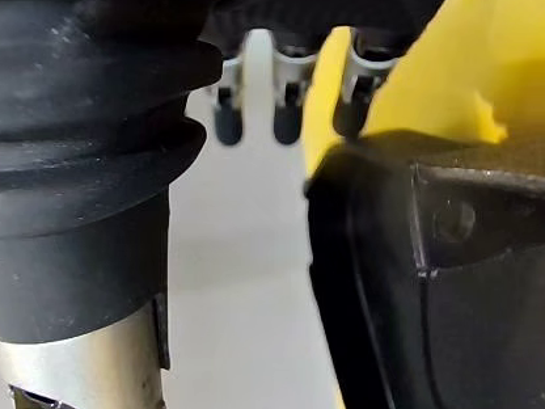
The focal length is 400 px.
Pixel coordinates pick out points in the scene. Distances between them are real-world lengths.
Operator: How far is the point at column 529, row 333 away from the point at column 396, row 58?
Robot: The segment joining the point at column 529, row 333 and the point at column 396, row 58 has a length of 4.0 in.
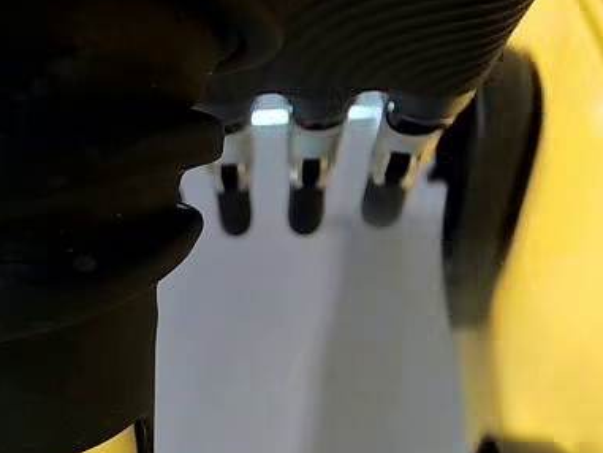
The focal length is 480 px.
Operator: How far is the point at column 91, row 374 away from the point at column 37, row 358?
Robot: The segment joining the point at column 91, row 374 and the point at column 37, row 358 has a length of 0.3 in.
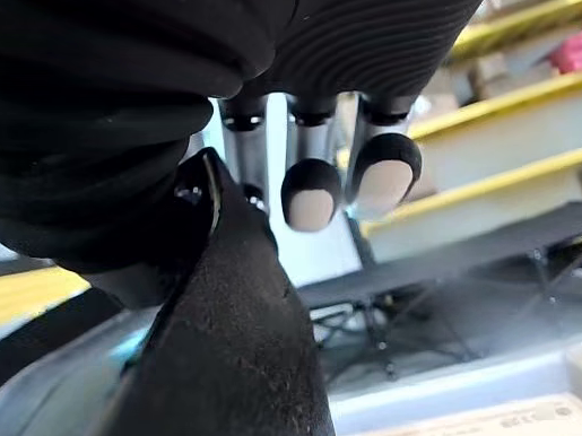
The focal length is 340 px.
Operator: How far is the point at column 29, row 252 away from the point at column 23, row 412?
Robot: The segment joining the point at column 29, row 252 and the point at column 23, row 412 has a length of 2.1 in.
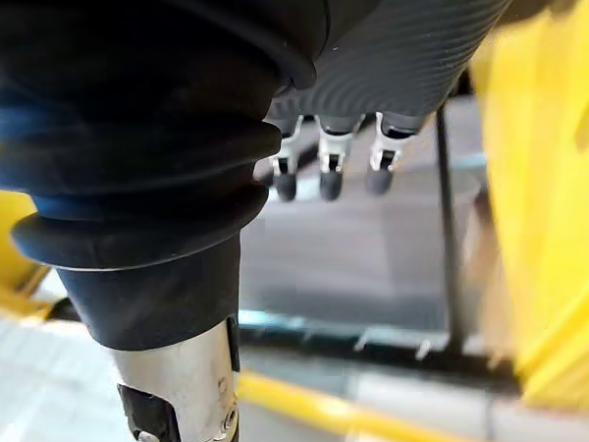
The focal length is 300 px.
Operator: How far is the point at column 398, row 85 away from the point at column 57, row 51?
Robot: The segment joining the point at column 398, row 85 and the point at column 57, row 51 has a length of 3.2 in.
